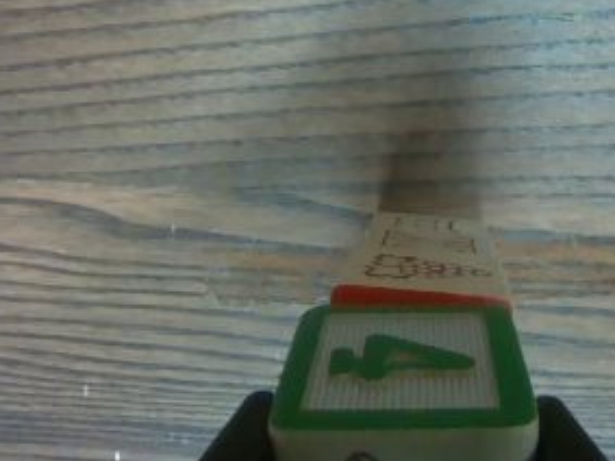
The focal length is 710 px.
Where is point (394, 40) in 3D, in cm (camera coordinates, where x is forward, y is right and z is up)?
(19.2, 2.5, 5.3)

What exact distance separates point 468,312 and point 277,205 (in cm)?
11.8

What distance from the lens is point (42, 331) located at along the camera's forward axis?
232 mm

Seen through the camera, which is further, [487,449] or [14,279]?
[14,279]

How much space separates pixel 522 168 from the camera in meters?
0.19

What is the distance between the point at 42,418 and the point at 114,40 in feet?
0.39

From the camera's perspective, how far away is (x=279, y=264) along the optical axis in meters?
0.21

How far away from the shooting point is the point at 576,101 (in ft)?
0.61

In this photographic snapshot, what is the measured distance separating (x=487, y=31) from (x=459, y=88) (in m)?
0.02

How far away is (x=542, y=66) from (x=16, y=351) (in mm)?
178

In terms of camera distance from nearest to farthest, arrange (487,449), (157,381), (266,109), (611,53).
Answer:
(487,449) → (611,53) → (266,109) → (157,381)

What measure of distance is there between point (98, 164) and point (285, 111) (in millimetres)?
57

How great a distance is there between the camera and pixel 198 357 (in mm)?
223

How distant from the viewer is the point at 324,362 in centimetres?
8.8

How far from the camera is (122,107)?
21.2 centimetres

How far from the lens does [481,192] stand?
0.643ft

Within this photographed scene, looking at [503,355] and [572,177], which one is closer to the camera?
[503,355]

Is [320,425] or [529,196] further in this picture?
[529,196]

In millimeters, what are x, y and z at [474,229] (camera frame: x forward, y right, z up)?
(179, 44, 0)

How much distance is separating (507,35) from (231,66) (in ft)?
0.26

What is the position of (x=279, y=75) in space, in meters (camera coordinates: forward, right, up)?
(0.201, -0.007, 0.044)

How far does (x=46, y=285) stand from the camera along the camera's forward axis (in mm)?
228

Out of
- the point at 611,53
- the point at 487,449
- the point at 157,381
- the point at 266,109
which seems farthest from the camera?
the point at 157,381
